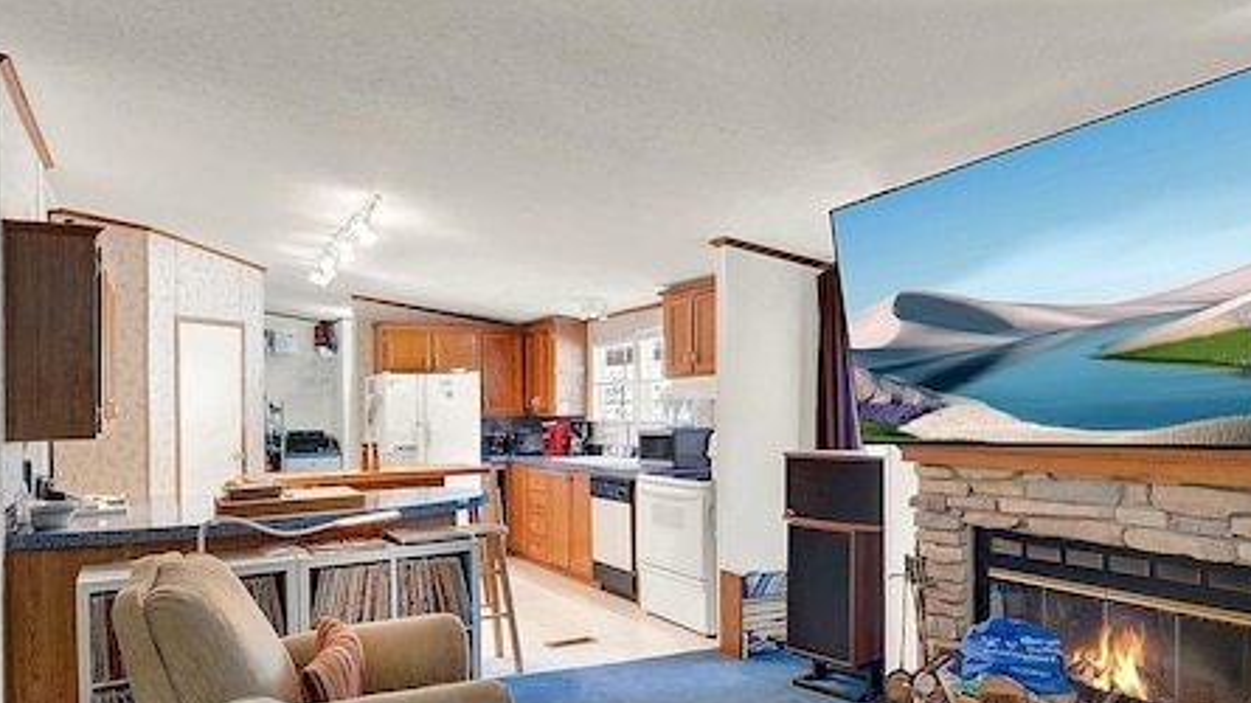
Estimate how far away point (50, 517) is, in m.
3.380
